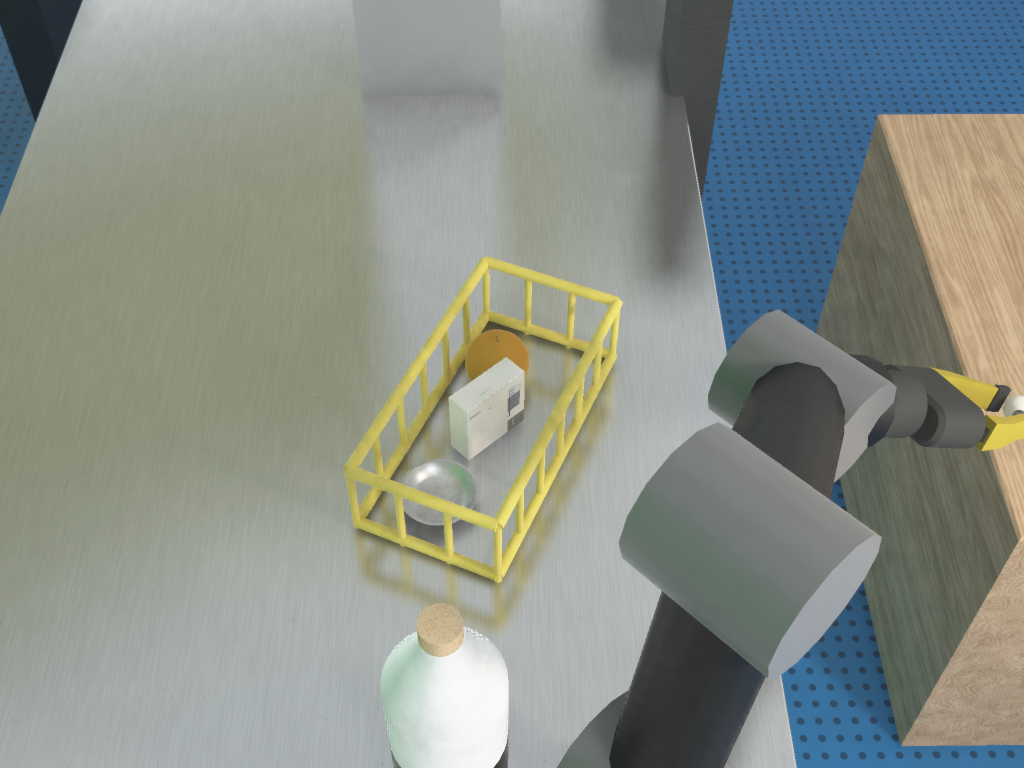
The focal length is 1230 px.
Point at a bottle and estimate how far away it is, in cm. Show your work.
Position in the image: (446, 696)
Edge pixels: (381, 685), (507, 685)
Size in pixels = 507 - 381 = 126 px
Real size ≈ 8.5 cm
Distance from the camera = focal length * real size / size in pixels = 1230 * 8.5 / 126 = 83.0 cm
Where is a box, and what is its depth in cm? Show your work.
Position in the image: (487, 408)
Edge pixels: (451, 434), (524, 380)
Size in pixels = sqrt((524 - 451)^2 + (434 - 380)^2) = 91 px
Real size ≈ 9.2 cm
Distance from the camera = focal length * real size / size in pixels = 1230 * 9.2 / 91 = 124.4 cm
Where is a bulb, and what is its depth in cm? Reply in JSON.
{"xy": [1014, 406], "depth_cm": 116.6}
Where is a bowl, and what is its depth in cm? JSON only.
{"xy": [441, 484], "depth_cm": 123.5}
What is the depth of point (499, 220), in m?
1.496
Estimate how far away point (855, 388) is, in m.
0.973
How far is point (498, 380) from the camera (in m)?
1.226
